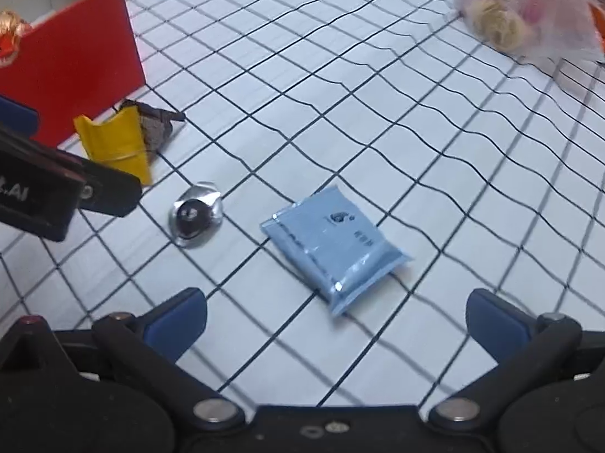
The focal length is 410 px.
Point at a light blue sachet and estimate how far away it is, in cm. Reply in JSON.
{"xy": [337, 249], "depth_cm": 24.3}
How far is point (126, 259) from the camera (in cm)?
24.4
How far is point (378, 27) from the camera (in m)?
0.422
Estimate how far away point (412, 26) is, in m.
0.427
